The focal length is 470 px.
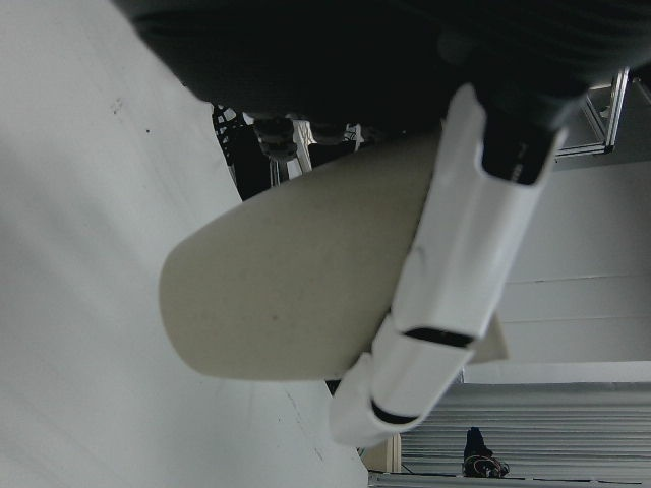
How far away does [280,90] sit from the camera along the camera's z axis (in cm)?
9.0

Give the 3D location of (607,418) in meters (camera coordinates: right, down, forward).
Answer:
(1.114, 0.701, 1.862)

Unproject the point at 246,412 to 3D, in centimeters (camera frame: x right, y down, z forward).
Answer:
(-10.6, 22.4, 61.7)

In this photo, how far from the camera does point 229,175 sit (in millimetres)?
618

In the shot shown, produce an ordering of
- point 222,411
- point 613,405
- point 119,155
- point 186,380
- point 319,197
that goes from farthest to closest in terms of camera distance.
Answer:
point 613,405, point 222,411, point 186,380, point 119,155, point 319,197

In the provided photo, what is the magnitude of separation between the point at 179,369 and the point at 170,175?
200mm

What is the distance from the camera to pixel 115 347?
1.288ft

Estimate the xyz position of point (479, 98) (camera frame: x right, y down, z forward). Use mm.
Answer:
(24, -23, 74)

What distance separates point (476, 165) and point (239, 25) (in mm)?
44

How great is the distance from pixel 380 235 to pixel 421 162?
0.063 ft

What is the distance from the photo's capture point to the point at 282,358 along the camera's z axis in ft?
0.401

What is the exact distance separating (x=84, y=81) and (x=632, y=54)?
41.2 centimetres

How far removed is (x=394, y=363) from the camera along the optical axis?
0.316ft

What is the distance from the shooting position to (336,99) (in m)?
0.091

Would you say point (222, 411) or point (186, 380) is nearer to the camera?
point (186, 380)

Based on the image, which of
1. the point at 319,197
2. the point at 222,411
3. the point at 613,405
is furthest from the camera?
the point at 613,405

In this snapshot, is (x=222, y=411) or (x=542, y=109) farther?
(x=222, y=411)

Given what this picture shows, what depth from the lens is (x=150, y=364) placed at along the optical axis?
0.434 metres

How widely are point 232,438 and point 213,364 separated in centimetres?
49.4

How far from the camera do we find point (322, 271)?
0.112 m

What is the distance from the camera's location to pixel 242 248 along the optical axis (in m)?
0.123

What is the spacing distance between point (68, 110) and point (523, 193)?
1.249 feet
